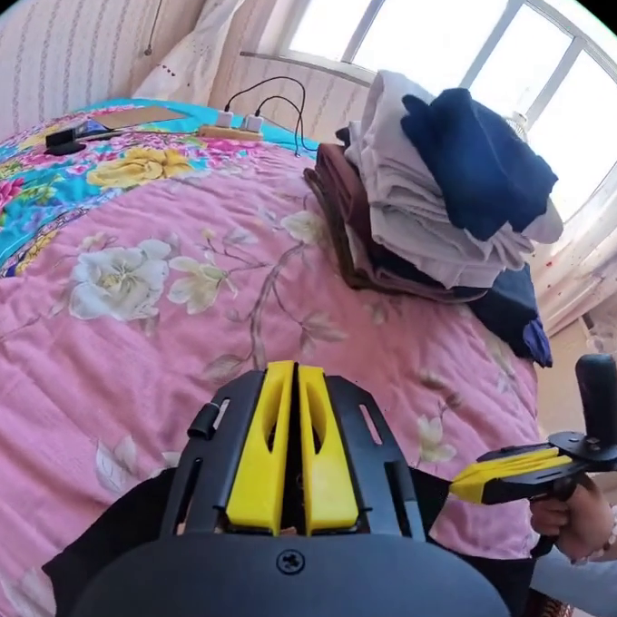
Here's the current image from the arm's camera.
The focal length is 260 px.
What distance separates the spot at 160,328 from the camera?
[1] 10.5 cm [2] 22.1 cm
[2] 22.1 cm
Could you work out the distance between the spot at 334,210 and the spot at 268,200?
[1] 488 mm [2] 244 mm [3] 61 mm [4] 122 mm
[4] 122 mm
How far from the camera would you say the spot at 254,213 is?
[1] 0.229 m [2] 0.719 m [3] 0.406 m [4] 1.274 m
[3] 0.406 m
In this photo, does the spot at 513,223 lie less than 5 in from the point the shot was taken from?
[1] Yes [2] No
[2] No
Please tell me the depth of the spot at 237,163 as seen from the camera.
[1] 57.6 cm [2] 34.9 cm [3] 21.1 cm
[1] 57.6 cm
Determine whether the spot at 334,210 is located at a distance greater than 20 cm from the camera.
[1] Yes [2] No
[1] Yes
